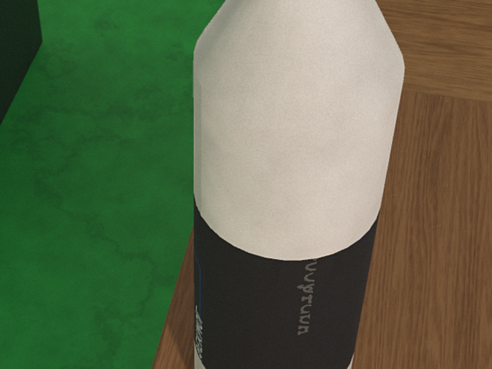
Question: Who is nearer to the camera, pixel (157, 84) or pixel (310, 130)? Answer in a sentence.
Answer: Pixel (310, 130) is nearer.

Question: What distance separates pixel (314, 285) from the camera? Tell me briefly.
Answer: Depth: 0.486 m.

Question: Please report the distance between the lens and pixel (254, 235). Answer in a sentence.
Answer: It's about 0.464 m away.

